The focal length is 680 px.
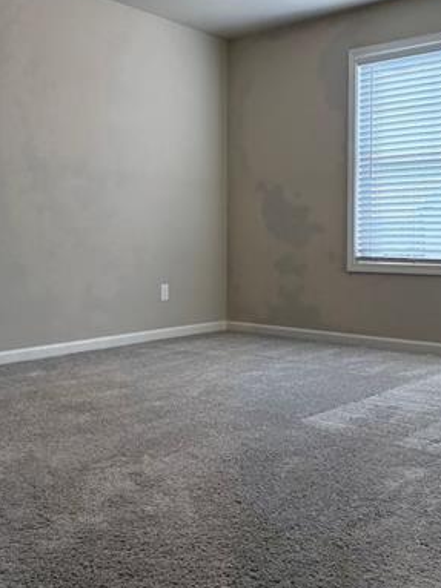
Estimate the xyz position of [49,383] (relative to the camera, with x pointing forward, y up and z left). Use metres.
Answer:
(3.62, -0.47, 0.90)

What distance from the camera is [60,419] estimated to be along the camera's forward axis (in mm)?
2881

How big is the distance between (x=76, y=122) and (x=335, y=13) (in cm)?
212

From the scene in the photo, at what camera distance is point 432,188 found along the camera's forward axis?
15.2ft

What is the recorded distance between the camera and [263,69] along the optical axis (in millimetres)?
5436

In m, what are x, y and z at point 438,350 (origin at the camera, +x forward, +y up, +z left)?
(4.65, -0.37, -1.46)

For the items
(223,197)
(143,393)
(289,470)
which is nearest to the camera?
(289,470)

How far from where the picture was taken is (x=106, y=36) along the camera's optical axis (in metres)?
4.64

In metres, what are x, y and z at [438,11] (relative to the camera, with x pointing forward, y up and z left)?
(4.51, 1.90, -1.46)

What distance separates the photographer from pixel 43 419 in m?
2.88

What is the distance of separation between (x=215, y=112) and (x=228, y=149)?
0.33 meters

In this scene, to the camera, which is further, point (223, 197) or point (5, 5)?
point (223, 197)

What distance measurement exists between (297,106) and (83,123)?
5.63 ft

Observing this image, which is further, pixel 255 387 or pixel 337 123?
pixel 337 123

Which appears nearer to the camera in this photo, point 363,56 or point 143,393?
point 143,393

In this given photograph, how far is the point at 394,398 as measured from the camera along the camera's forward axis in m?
3.32

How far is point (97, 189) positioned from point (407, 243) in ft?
7.20

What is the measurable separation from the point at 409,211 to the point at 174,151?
1826mm

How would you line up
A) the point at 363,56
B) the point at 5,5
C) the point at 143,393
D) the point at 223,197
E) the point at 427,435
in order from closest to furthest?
the point at 427,435
the point at 143,393
the point at 5,5
the point at 363,56
the point at 223,197

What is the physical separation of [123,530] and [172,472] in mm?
458

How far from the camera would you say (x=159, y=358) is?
14.4 ft

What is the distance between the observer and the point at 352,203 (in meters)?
5.01

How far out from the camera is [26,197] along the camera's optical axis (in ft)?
13.9
